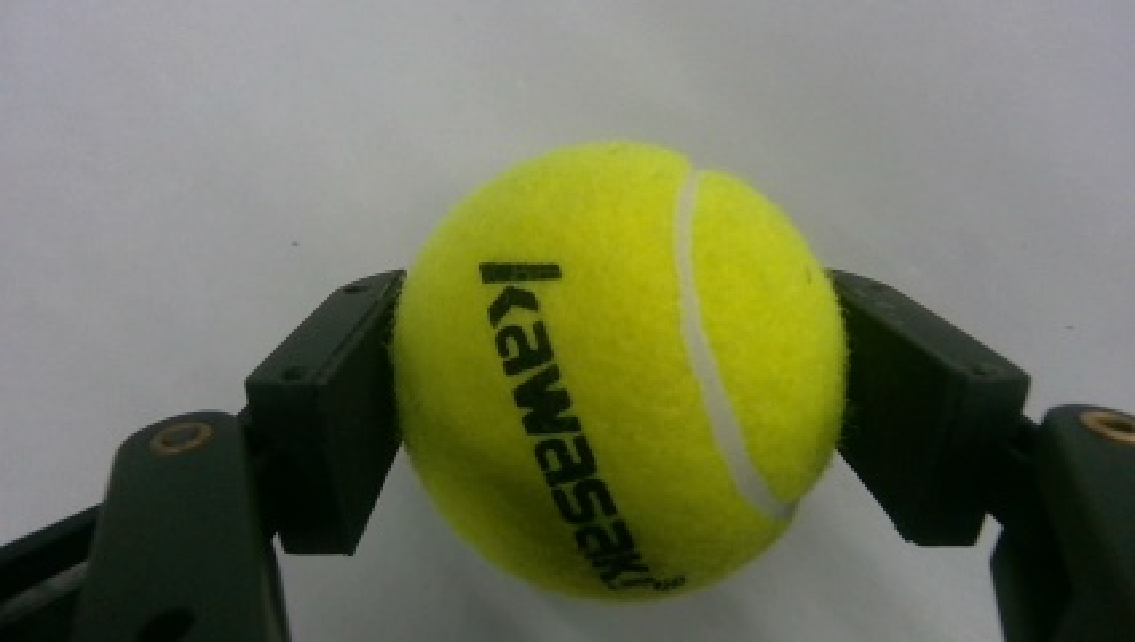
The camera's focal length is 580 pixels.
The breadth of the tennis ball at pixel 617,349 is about 2.4 in.
